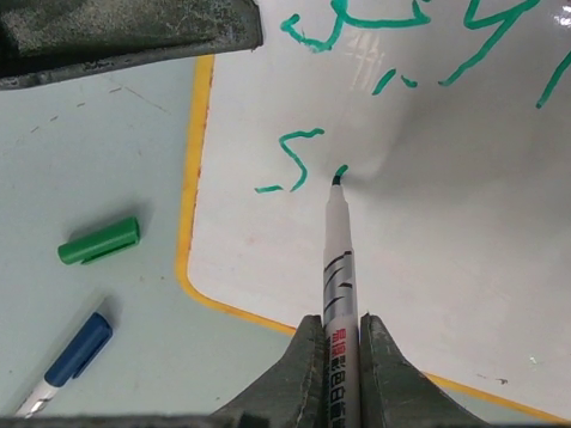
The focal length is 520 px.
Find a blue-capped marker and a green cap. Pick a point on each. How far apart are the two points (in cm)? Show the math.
Blue-capped marker: pixel (91, 337), depth ≈ 26.4 cm
Green cap: pixel (116, 238), depth ≈ 26.6 cm
Difference across the image ≈ 5.3 cm
Depth difference = 26.6 - 26.4 = 0.2 cm
Distance = sqrt(difference across the image^2 + depth difference^2) = sqrt(5.3^2 + 0.2^2) = 5.3 cm
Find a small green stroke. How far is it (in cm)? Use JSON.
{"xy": [506, 17], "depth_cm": 13.9}
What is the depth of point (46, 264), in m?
0.27
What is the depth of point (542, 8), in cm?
13.6
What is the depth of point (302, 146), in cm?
18.1
